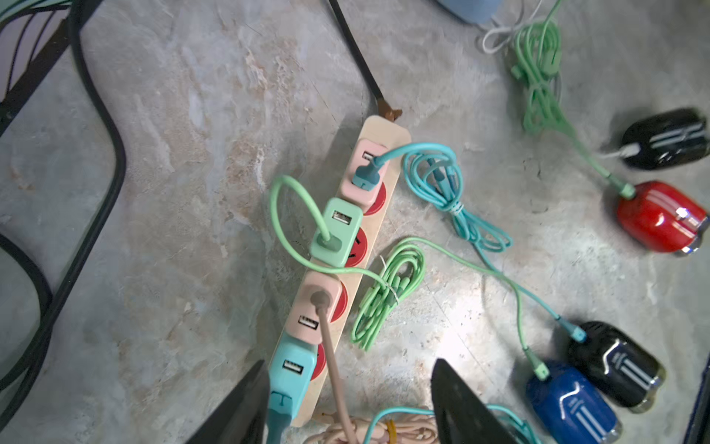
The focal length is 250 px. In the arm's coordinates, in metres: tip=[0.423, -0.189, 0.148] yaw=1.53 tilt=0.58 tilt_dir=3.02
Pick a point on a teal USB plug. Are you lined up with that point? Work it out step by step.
Teal USB plug: pixel (341, 215)
Where the gripper would land: (343, 309)
Gap right in the picture ≈ -0.003 m
Gap up in the picture ≈ 0.064 m
Picture right, in the arm's axes = (cos(yaw), sin(yaw)) = (cos(1.53), sin(1.53)) = (0.041, 0.999)
Picture up, in the arm's axes = (-sin(yaw), cos(yaw)) = (-0.999, 0.041)
Move = gap right × picture right + gap up × picture up = -0.003 × (0.041, 0.999) + 0.064 × (-0.999, 0.041) = (-0.064, 0.000) m
Target = tip + move = (0.423, -0.189) + (-0.064, 0.000) = (0.359, -0.189) m
Length of the move = √((-0.064)² + 0.000²) = 0.064 m
Lined up (within 0.02 m)? 0.064 ≥ 0.02, so no
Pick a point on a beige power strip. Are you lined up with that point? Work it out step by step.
Beige power strip: pixel (381, 131)
Where the gripper would land: (343, 309)
Gap right in the picture ≈ 0.033 m
Gap up in the picture ≈ 0.142 m
Picture right, in the arm's axes = (cos(yaw), sin(yaw)) = (cos(1.53), sin(1.53)) = (0.041, 0.999)
Picture up, in the arm's axes = (-sin(yaw), cos(yaw)) = (-0.999, 0.041)
Move = gap right × picture right + gap up × picture up = 0.033 × (0.041, 0.999) + 0.142 × (-0.999, 0.041) = (-0.141, 0.039) m
Target = tip + move = (0.423, -0.189) + (-0.141, 0.039) = (0.282, -0.150) m
Length of the move = √((-0.141)² + 0.039²) = 0.146 m
Lined up (within 0.02 m)? 0.146 ≥ 0.02, so no
